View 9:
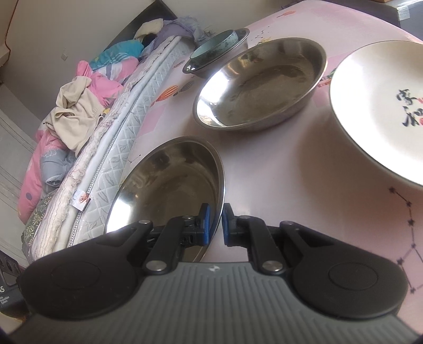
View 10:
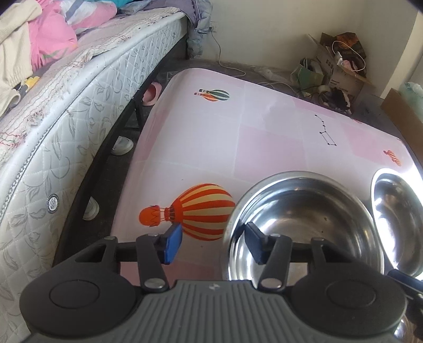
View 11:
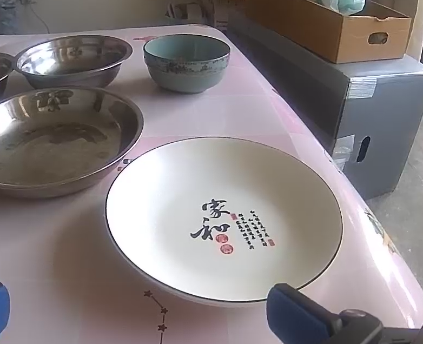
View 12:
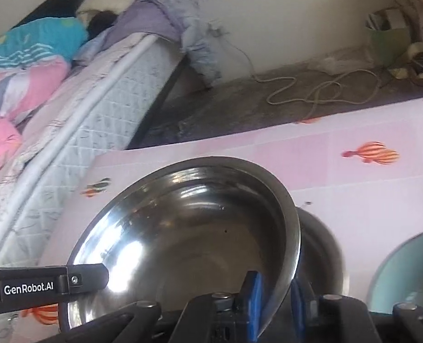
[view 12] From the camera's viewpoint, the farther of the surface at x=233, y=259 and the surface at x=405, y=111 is the surface at x=405, y=111.
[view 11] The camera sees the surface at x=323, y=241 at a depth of 296 millimeters.
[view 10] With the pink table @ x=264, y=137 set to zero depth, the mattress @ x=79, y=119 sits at 104 millimeters.
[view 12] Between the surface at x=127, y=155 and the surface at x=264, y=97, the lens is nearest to the surface at x=127, y=155.
